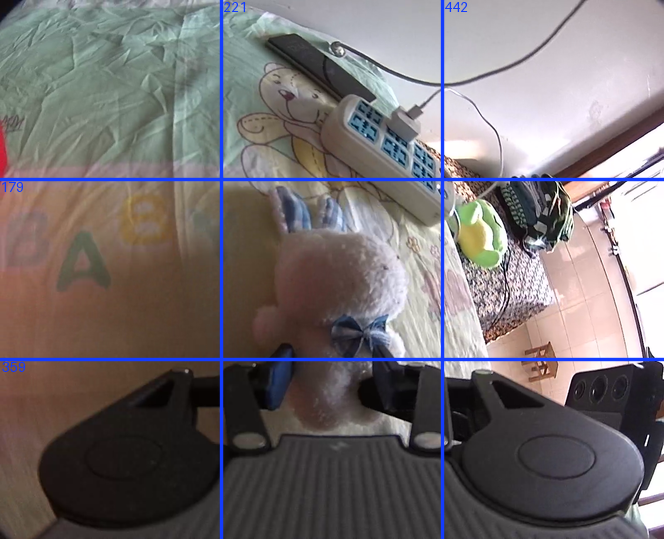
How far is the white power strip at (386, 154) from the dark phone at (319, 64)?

0.185 m

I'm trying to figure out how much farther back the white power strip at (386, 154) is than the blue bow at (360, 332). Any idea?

0.144 m

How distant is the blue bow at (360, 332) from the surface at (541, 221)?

0.968 m

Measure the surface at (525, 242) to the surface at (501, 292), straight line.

0.335 m

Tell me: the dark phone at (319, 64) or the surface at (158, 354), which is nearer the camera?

The surface at (158, 354)

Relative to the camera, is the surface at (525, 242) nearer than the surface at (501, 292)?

No

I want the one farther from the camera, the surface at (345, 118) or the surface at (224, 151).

The surface at (345, 118)

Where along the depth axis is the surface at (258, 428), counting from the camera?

0.064 m

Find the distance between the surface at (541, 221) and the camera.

0.841 m

